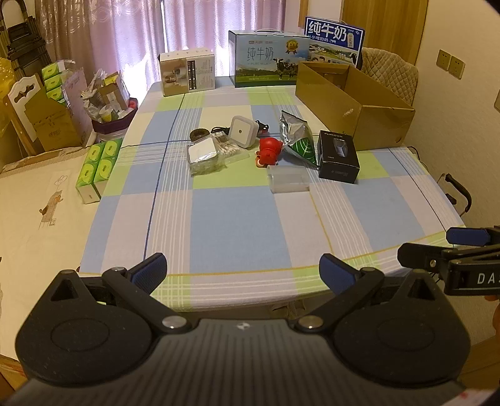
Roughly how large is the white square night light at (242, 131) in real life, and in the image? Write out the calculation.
Actual size: about 6.6 cm
Edges: (237, 145), (248, 118)
Size in the image = sqrt((248 - 237)^2 + (145 - 118)^2) = 29 px
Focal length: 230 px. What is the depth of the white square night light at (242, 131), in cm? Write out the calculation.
Distance from the camera = focal length * actual size / size in the image = 230 * 6.6 / 29 = 52.3 cm
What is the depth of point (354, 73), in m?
0.668
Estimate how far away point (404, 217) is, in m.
0.387
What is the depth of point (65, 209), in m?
0.721
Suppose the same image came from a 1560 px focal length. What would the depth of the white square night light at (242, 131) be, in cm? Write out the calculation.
Distance from the camera = focal length * actual size / size in the image = 1560 * 6.6 / 29 = 355.0 cm
